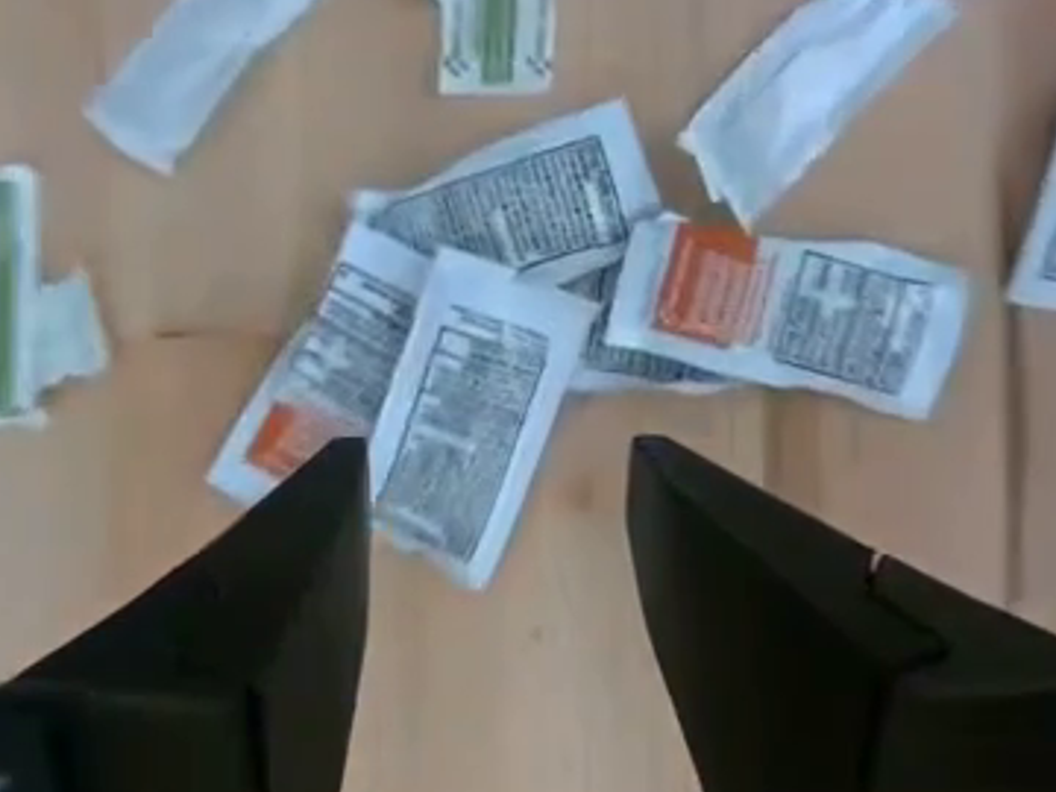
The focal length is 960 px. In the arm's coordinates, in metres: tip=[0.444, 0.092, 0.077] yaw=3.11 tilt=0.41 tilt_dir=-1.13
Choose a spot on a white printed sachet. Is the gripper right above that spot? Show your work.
White printed sachet: pixel (796, 315)
Spot straight below the gripper: (558, 431)
Offset right in the picture ≈ 0.043 m
Offset up in the picture ≈ 0.022 m
Picture right, in the arm's axes = (cos(yaw), sin(yaw)) = (cos(3.11), sin(3.11)) = (-1.000, 0.032)
Picture up, in the arm's axes = (-sin(yaw), cos(yaw)) = (-0.032, -1.000)
Move = offset right × picture right + offset up × picture up = 0.043 × (-1.000, 0.032) + 0.022 × (-0.032, -1.000) = (-0.044, -0.021) m
Goal = tip + move = (0.444, 0.092) + (-0.044, -0.021) = (0.400, 0.071) m
Distance to move = √((-0.044)² + (-0.021)²) = 0.049 m
Lined up (within 0.02 m)? 0.049 ≥ 0.02, so no
